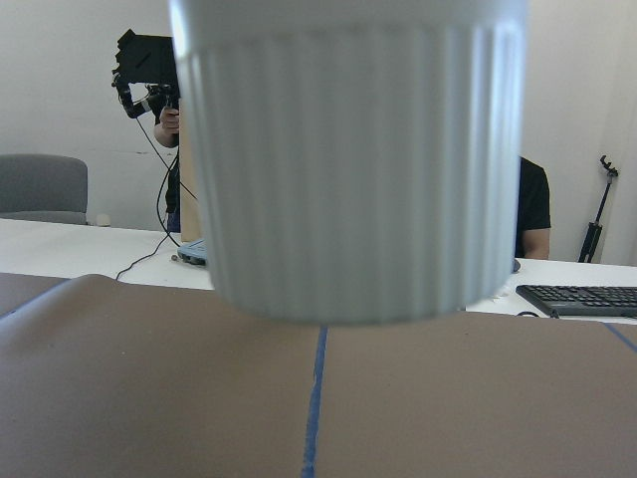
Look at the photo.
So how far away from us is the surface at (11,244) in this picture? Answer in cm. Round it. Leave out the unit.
119
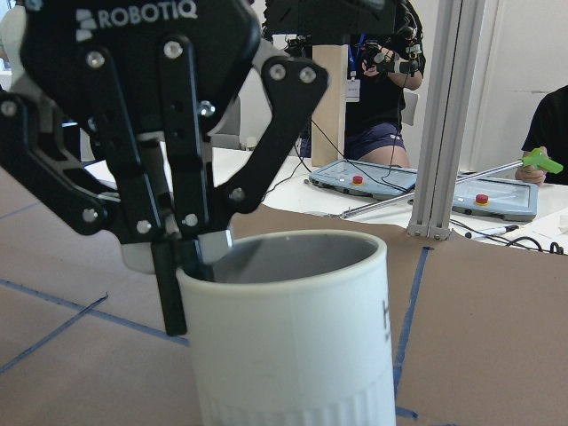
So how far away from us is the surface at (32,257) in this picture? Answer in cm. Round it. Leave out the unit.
68
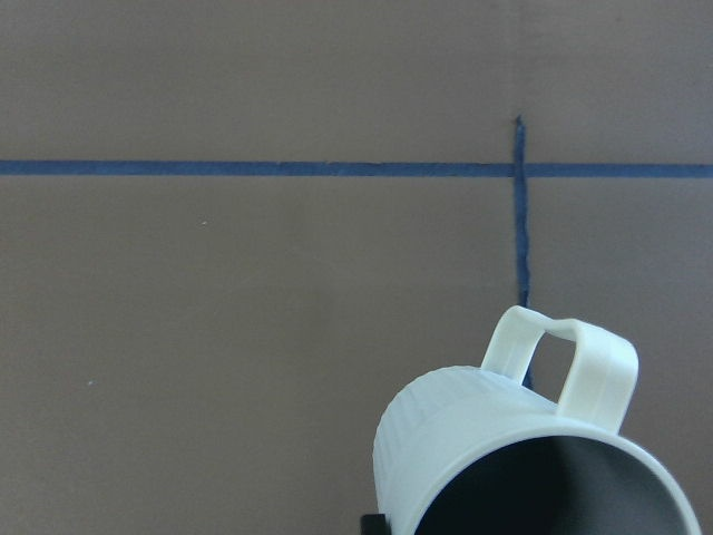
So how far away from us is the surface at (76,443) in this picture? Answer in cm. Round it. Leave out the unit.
34
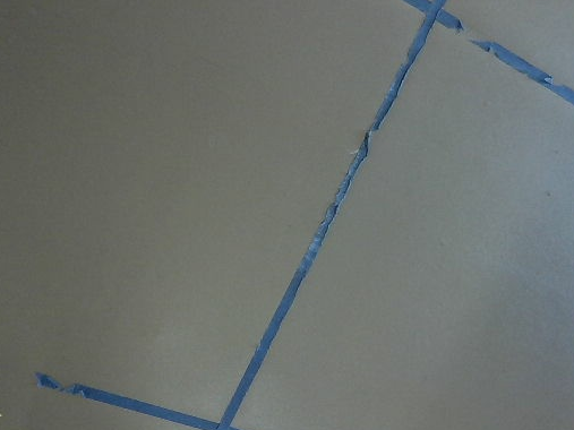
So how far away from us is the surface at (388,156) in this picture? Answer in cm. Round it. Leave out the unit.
43
